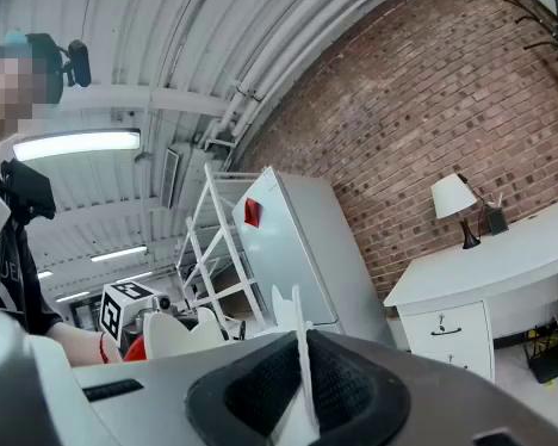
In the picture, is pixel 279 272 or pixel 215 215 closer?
pixel 279 272

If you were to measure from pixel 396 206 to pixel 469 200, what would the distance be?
47.3cm

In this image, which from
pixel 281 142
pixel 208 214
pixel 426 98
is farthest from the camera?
pixel 208 214

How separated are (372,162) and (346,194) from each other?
0.302 meters

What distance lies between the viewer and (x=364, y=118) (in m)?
1.099

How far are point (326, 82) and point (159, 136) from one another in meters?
1.935

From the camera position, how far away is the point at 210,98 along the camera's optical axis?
1701mm

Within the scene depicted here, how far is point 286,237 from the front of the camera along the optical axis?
2.991ft

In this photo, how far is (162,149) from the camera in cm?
213.4

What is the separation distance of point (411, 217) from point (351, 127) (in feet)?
2.533

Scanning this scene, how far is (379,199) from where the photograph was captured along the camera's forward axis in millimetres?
1097

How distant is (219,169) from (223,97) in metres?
0.926

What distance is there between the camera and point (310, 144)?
58.22 inches

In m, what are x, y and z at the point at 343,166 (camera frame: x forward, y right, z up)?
(1.273, 0.476, 0.433)

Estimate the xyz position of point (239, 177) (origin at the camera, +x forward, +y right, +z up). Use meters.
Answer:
(1.645, -0.368, 0.421)

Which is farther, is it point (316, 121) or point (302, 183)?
point (316, 121)

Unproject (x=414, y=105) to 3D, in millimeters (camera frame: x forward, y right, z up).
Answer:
(835, 799, 757)

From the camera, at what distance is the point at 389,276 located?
1.081 meters

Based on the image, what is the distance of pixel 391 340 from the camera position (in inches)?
38.86

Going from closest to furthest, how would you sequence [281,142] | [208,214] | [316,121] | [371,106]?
[371,106]
[316,121]
[281,142]
[208,214]

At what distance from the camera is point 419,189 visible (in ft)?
2.937

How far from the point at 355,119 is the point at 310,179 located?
57.0cm

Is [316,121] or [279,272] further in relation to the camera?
[316,121]
